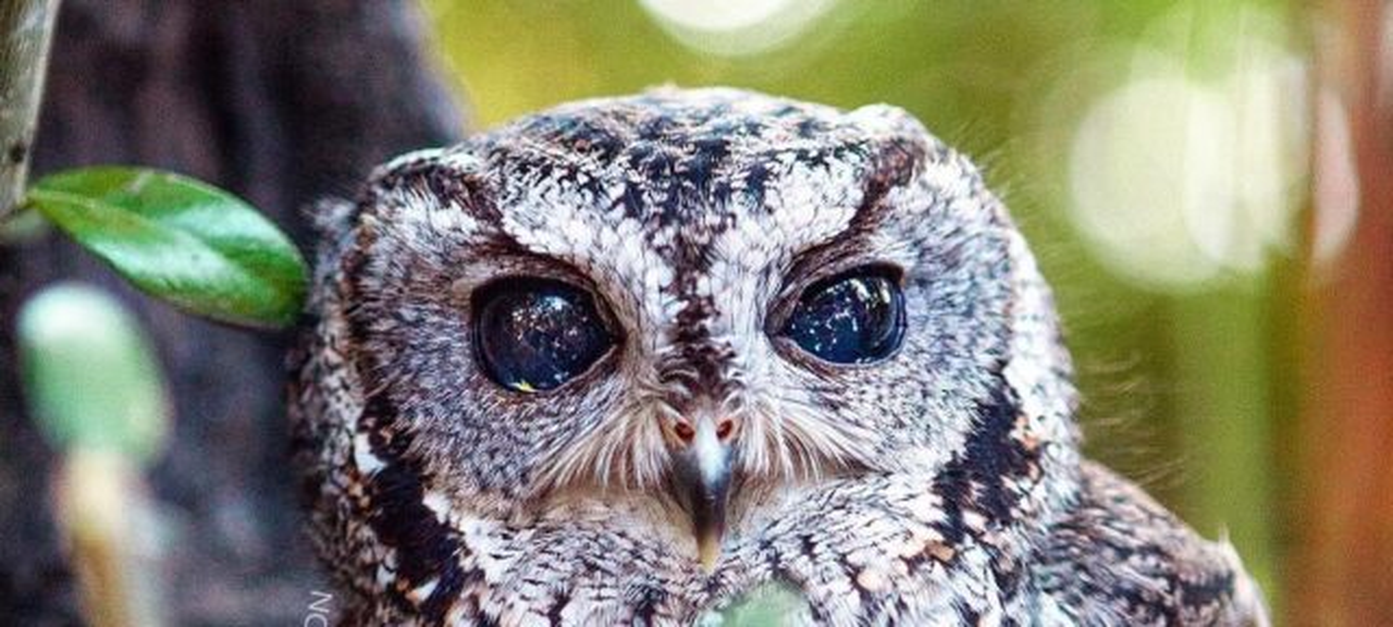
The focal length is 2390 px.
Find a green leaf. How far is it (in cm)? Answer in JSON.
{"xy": [179, 242], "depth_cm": 29.6}
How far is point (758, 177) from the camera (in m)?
0.315
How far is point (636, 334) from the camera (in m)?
0.318
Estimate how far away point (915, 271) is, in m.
0.332
